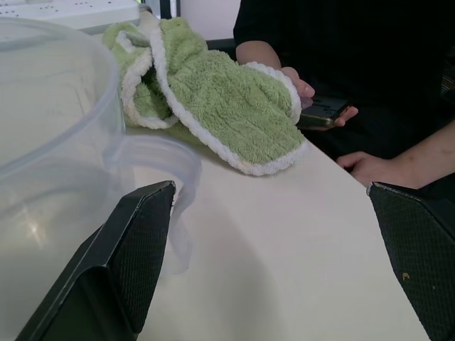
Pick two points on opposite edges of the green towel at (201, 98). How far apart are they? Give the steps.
Physical span ≈ 7.3 cm
Edge pixels: (184, 140), (221, 53)
Apparent span = √((221 - 184)² + (140 - 53)²) = 95 px
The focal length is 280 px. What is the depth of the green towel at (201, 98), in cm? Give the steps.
Depth = focal length · physical span / apparent span = 280 · 7.3 / 95 = 21.5 cm
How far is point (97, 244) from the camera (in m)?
0.061
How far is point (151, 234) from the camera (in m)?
0.077
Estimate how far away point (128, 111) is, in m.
0.196
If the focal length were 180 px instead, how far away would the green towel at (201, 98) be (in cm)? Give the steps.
Depth = focal length · physical span / apparent span = 180 · 7.3 / 95 = 13.8 cm
